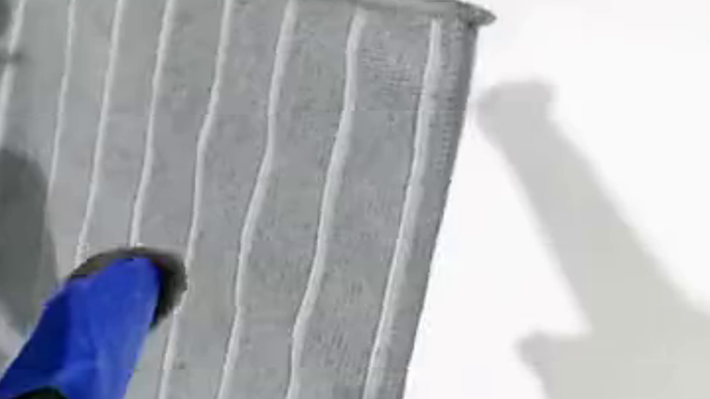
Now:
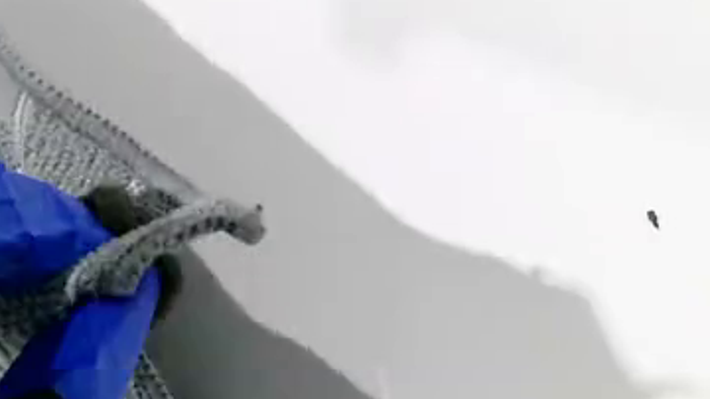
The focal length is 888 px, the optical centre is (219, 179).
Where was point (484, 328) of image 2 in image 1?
[638, 312]
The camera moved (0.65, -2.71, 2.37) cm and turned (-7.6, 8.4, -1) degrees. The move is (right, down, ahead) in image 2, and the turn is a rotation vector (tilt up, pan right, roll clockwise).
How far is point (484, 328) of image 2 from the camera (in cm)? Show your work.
Same point in image 1: (638, 312)
Lens distortion: small
Corrected for the turn = (638, 312) rotated by (7.6, -8.4, 1) degrees = (483, 195)
Shift in y = 195 - 328 = -133 px
Pixels from centre = 195 - 179 = 16 px
Depth = (focal length × move down - pixels from centre × move ahead) / shift = (888 × (-2.71) - 16 × 2.37) / (-133) = (-2406.48 - 37.92) / (-133) = -2444.4 / (-133) = 18.4 cm
